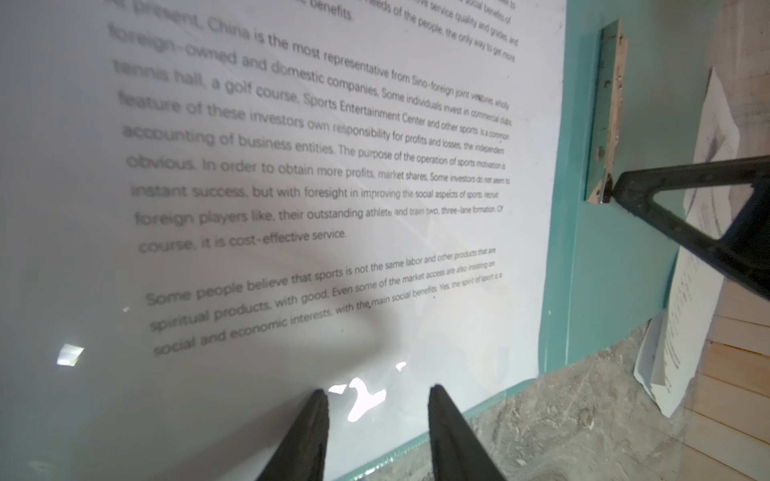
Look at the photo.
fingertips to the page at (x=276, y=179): 7.7 cm
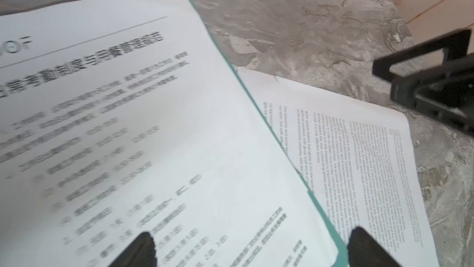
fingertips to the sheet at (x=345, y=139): 24.5 cm
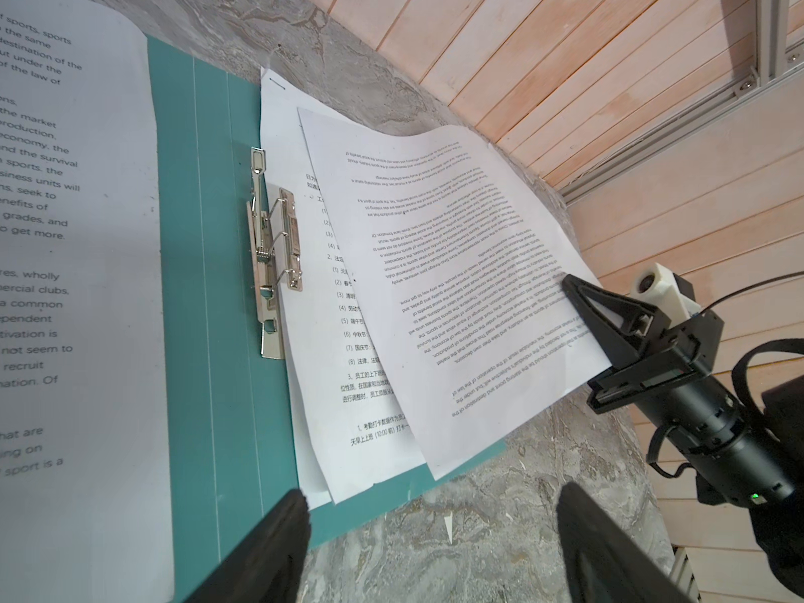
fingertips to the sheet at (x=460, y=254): 25.4 cm
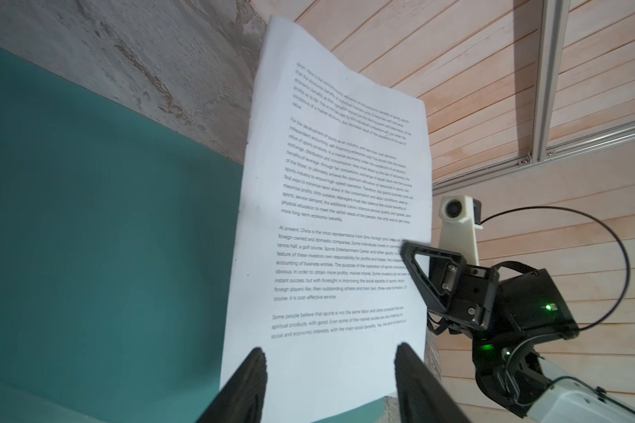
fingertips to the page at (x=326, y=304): 11.0 cm
